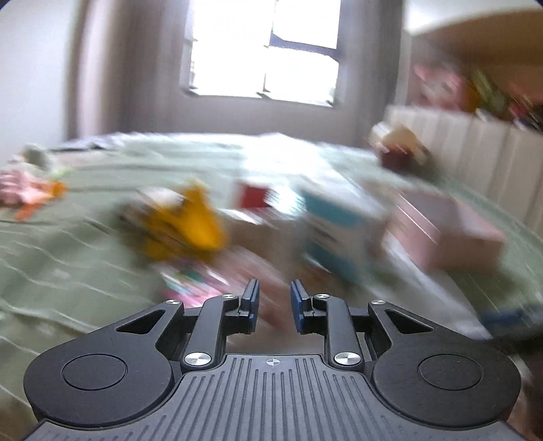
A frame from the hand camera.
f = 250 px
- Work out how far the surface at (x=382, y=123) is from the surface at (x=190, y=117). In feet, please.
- about 5.5 feet
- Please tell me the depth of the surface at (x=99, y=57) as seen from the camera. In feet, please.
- about 3.9 feet
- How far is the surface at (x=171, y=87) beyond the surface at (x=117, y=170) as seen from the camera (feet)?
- about 4.2 feet
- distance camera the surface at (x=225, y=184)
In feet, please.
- about 1.9 feet
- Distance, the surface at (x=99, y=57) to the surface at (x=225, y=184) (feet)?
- about 5.6 feet
